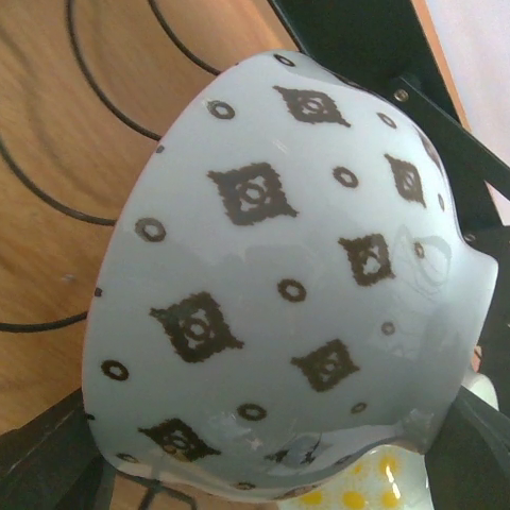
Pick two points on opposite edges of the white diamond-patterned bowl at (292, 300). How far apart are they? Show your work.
Actual size ≈ 6.7 cm
Edge pixels: (115, 229), (471, 352)
Apparent size = sqrt((471 - 115)^2 + (352 - 229)^2) = 377 px
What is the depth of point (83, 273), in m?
0.139
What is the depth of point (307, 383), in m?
0.067
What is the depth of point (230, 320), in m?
0.064
